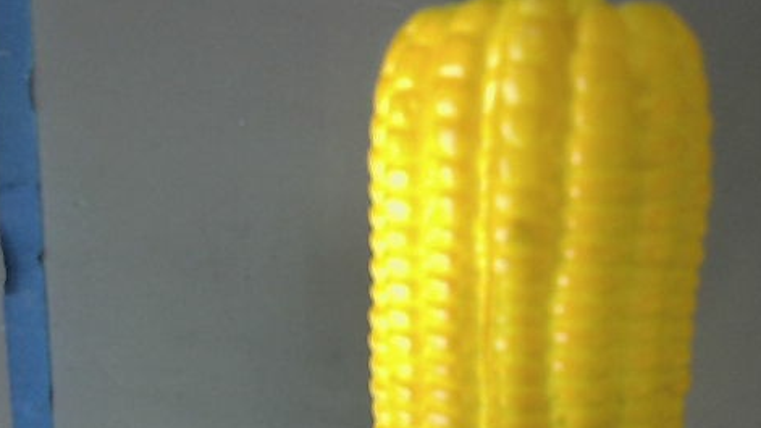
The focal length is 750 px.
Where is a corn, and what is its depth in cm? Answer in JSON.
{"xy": [538, 155], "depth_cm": 9.4}
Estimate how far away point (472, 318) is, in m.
0.10
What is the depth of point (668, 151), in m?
0.10
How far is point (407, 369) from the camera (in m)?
0.11
